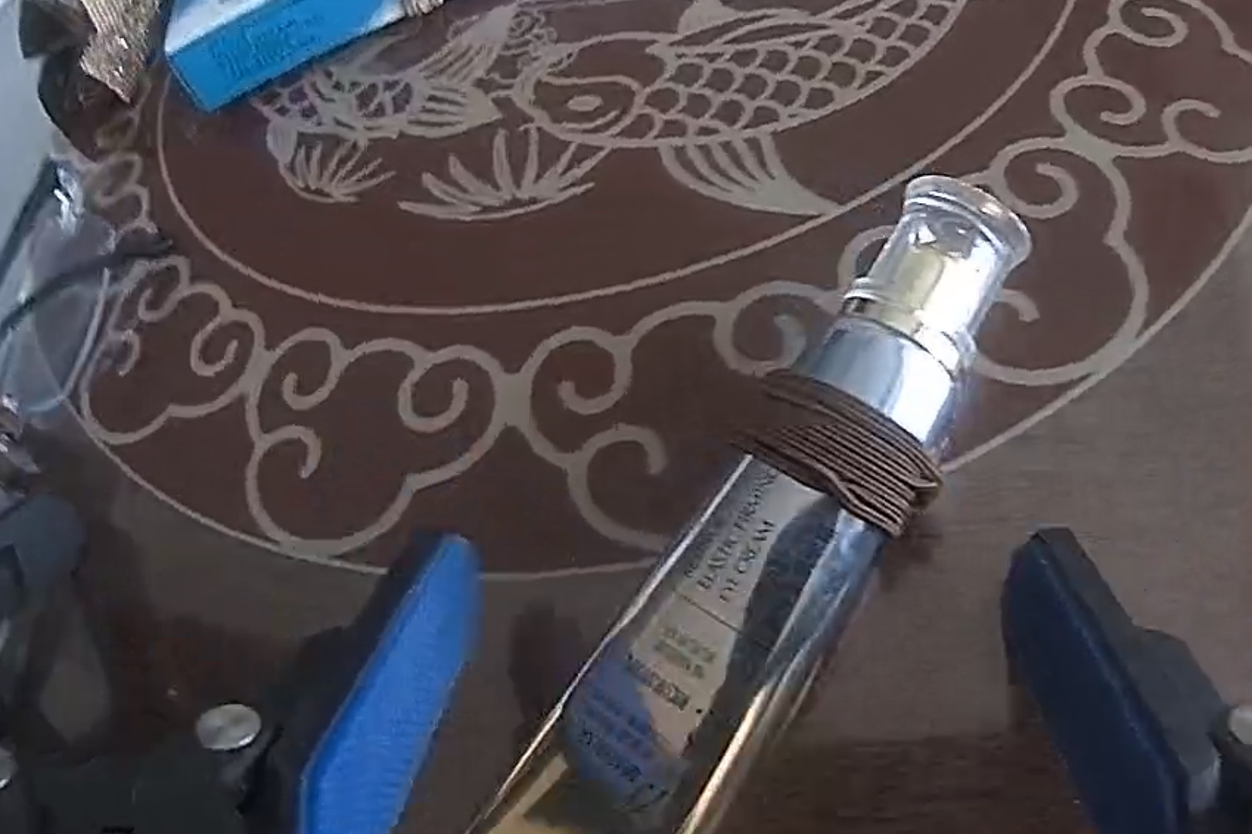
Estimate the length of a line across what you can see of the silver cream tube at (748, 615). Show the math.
Actual size ≈ 2.5 cm
Edge pixels: (664, 558), (824, 666)
Size in the image = √((824 - 664)² + (666 - 558)²) = 193 px
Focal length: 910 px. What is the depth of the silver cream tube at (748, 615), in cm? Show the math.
Distance from the camera = focal length × actual size / size in the image = 910 × 2.5 / 193 = 11.8 cm
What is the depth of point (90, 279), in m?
0.190
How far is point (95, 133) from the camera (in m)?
0.224
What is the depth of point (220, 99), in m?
0.204
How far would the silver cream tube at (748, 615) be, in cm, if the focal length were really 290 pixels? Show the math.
Distance from the camera = focal length × actual size / size in the image = 290 × 2.5 / 193 = 3.8 cm
